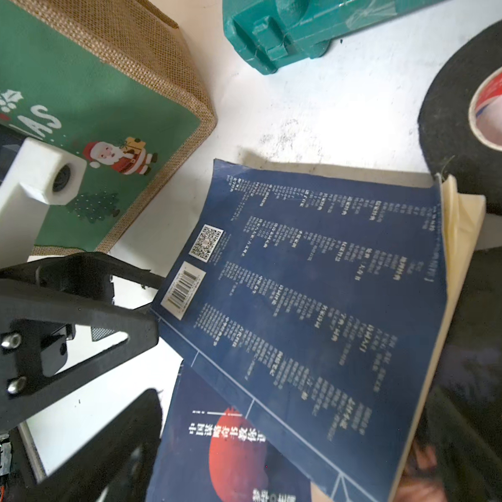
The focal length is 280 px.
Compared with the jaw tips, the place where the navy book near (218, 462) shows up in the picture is lower.
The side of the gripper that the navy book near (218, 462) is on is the left.
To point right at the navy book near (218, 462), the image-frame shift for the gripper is down.
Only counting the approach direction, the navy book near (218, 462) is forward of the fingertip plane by 0.8 inches.
